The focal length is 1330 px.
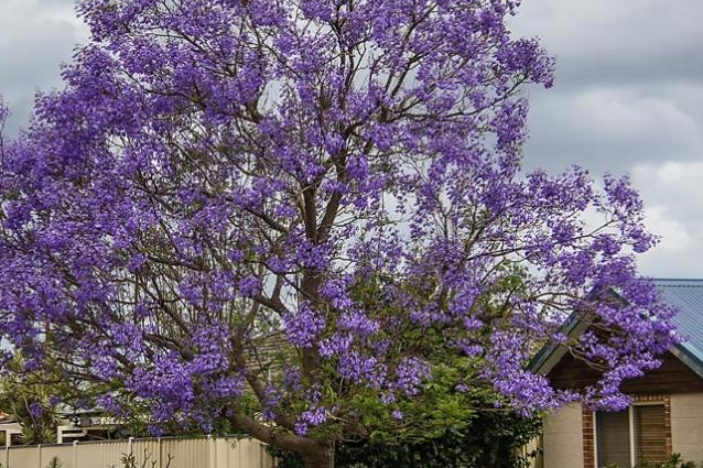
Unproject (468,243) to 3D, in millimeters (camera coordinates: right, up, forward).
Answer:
(1533, -129, 17449)

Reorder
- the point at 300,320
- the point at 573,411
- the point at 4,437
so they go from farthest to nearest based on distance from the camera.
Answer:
the point at 4,437, the point at 573,411, the point at 300,320

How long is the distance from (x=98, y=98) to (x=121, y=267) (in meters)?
2.30

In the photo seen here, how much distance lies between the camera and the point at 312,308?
657 inches

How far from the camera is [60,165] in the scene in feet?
55.3

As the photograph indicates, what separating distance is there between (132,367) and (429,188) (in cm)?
439

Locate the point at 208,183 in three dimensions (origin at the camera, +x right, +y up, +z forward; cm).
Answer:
(-185, 66, 1725)

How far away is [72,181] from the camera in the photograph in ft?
55.3

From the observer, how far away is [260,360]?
57.4ft

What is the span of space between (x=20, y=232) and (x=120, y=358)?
82.5 inches

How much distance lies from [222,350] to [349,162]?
2.76 meters

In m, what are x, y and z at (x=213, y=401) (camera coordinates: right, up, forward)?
(-1.66, -2.01, 15.96)

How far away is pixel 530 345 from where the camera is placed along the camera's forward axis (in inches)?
767

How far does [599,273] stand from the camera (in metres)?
17.4

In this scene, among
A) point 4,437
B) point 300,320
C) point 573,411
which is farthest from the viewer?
point 4,437

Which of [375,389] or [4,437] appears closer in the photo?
[375,389]

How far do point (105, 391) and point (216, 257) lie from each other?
2180 millimetres

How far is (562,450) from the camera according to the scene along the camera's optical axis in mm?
23760

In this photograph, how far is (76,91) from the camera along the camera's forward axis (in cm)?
1677

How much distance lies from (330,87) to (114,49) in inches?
110

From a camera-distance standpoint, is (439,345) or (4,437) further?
(4,437)

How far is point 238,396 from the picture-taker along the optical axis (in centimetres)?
1619

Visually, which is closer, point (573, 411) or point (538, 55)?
point (538, 55)
